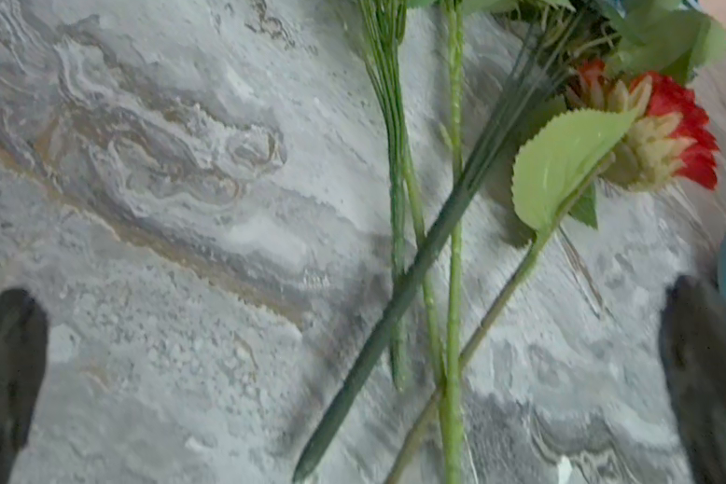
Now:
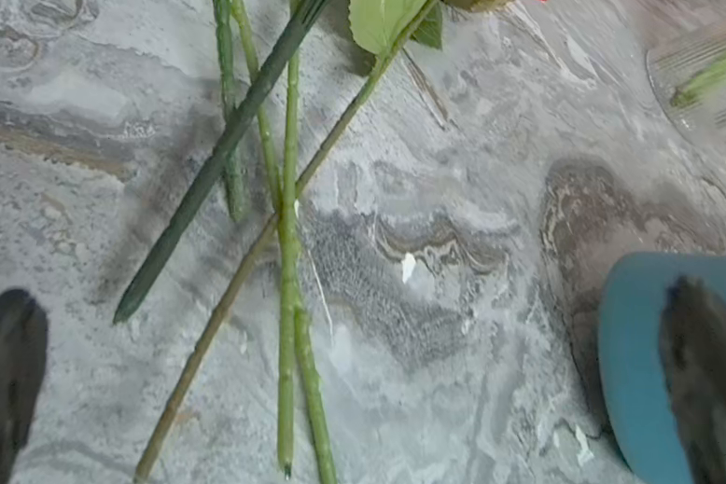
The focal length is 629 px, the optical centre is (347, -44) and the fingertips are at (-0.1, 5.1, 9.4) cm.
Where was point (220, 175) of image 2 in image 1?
[388, 339]
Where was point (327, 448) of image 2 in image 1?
out of view
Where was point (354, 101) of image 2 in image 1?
[512, 276]
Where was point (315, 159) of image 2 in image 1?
[476, 335]
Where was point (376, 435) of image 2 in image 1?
out of view
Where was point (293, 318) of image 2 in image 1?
out of view
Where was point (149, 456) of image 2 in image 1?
out of view
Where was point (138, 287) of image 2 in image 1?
[316, 447]
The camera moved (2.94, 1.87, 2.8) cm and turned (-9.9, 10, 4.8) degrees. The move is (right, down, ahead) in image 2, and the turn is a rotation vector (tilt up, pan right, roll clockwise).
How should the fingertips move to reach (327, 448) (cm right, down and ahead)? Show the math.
In image 1: out of view, so can't triangulate
Estimated depth ≈ 22.0 cm
Right of the camera ≈ -0.7 cm
Down from the camera ≈ 16.1 cm
Offset = (right, down, depth) − fingertips = (-0.7, 16.1, 22.0) − (-0.1, 5.1, 9.4) = (-0.6, 11.0, 12.6) cm
Between the fingers? no
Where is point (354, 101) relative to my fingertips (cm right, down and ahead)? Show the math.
In image 1: (512, 276)
Lens distortion: small
Without the rotation = (512, 276) rotated by (9.9, -10, -4.8) degrees = (411, 133)
Disparity in x = 411 − 354 = 57 px
Pixels from centre = 411 − 347 = 64 px
Depth = (focal length × move right − pixels from centre × move ahead) / disparity = (629 × 2.94 − 64 × 2.8) / 57 = (1849.26 − 179.2) / 57 = 1670.06 / 57 = 29.3 cm
Right of the camera ≈ 0.3 cm
Down from the camera ≈ 6.3 cm
Offset = (right, down, depth) − fingertips = (0.3, 6.3, 29.3) − (-0.1, 5.1, 9.4) = (0.4, 1.2, 19.9) cm
Between the fingers? no
